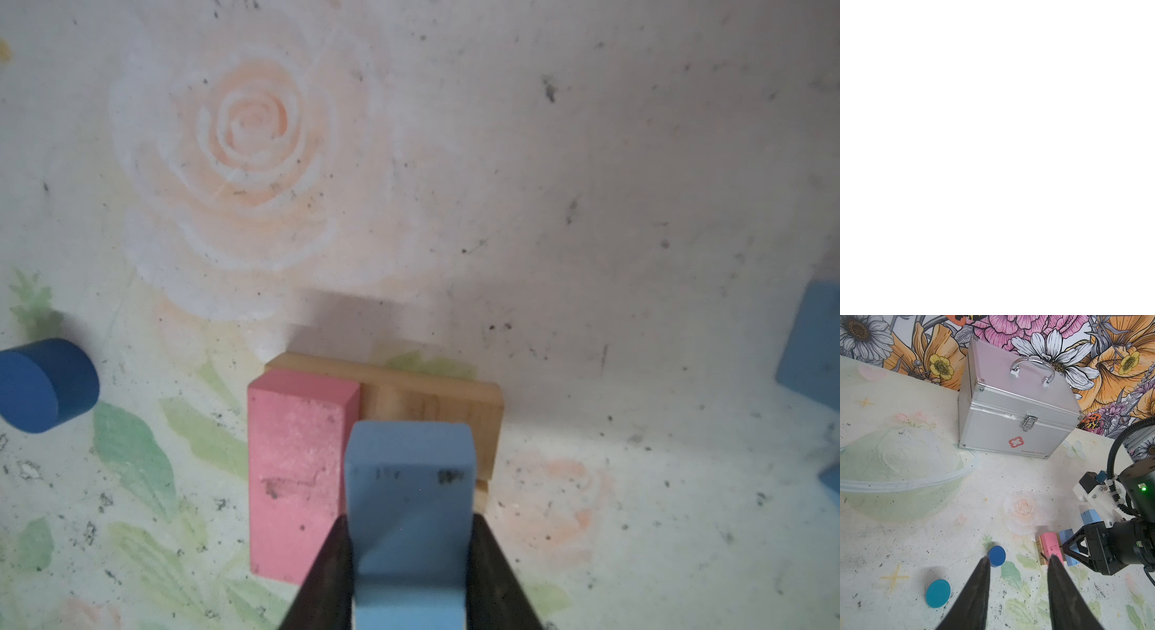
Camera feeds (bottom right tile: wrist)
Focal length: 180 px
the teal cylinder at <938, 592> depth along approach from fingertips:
78 mm
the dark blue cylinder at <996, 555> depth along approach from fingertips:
146 mm
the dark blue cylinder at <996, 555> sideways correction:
38 mm left
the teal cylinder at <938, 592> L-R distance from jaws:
106 mm left
